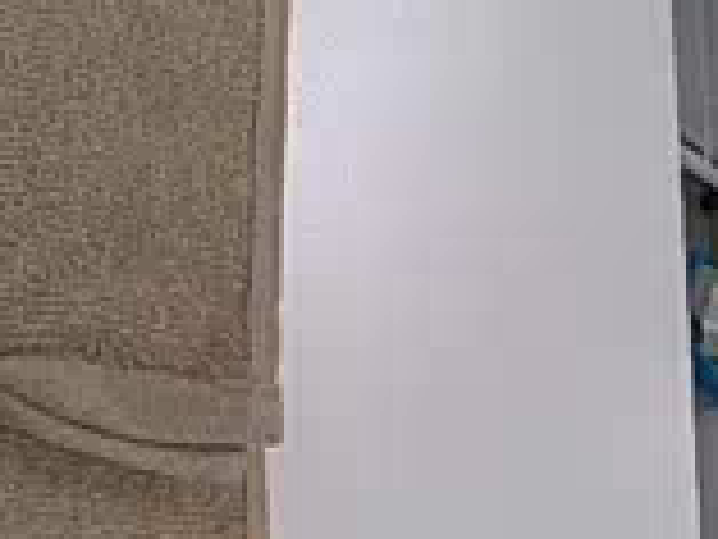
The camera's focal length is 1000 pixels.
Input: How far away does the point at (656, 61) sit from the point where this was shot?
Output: About 18.0 in
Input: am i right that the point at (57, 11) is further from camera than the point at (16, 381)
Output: Yep
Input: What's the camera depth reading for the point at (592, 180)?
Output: About 15.7 in
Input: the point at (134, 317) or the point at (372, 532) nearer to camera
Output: The point at (134, 317)
